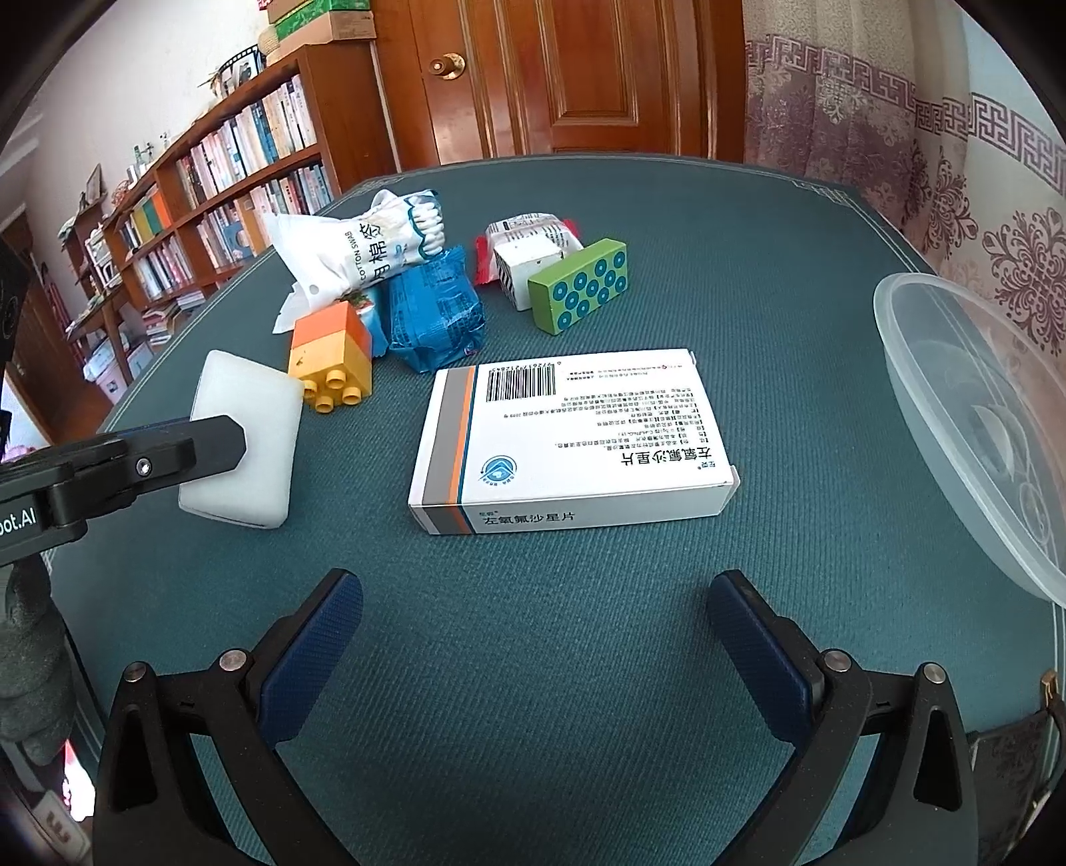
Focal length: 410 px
Operator: If the image is covered over from the top downward, is the green tile at (580, 287) hidden before the sponge at (269, 444)?
Robot: yes
Operator: If a waterline drawn on the image rose steadily from its bottom edge, which of the green tile at (580, 287) or the sponge at (269, 444) would it reach last?
Robot: the green tile
Operator: If a sideways scanning beam hits the green tile at (580, 287) after the sponge at (269, 444), is it travelling toward the right or left?
Robot: right
Operator: Looking at a transparency of this image from the side where it reads correctly, is the white swab bag at (354, 260) to the right or left?
Robot: left
Operator: If this photo were flipped left to right, would the green tile at (580, 287) appear to the left or right of the sponge at (269, 444)?
Robot: left
